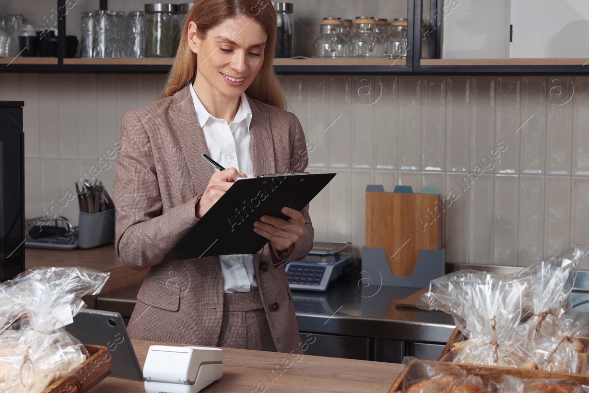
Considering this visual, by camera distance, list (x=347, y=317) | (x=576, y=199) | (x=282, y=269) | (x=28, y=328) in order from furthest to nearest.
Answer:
1. (x=576, y=199)
2. (x=347, y=317)
3. (x=282, y=269)
4. (x=28, y=328)

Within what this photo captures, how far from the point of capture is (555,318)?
1170 millimetres

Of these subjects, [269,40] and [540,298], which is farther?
[269,40]

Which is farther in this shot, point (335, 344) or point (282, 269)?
point (335, 344)

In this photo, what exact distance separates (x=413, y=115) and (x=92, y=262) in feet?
4.14

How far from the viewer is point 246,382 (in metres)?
1.16

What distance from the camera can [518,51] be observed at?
7.47ft

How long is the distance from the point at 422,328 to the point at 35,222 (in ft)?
5.63

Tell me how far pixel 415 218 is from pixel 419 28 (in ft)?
2.06

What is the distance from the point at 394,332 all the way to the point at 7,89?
197cm

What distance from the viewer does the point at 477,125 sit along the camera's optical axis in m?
2.59

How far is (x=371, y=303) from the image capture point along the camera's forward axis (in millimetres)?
2284

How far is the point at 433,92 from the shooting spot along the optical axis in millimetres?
2620

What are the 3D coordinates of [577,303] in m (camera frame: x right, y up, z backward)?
(0.88, -0.33, -2.31)

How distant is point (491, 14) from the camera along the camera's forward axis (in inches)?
92.6

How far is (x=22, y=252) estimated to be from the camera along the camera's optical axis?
168 centimetres

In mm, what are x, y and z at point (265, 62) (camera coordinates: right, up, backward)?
(-72, 335, -1803)

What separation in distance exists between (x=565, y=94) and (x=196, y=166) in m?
1.47

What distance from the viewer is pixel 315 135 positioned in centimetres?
277

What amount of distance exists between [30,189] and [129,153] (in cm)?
168

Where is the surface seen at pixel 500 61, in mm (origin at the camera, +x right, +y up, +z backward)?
(639, 419, -2265)

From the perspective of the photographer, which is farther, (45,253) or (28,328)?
(45,253)

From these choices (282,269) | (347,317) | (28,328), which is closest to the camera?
(28,328)
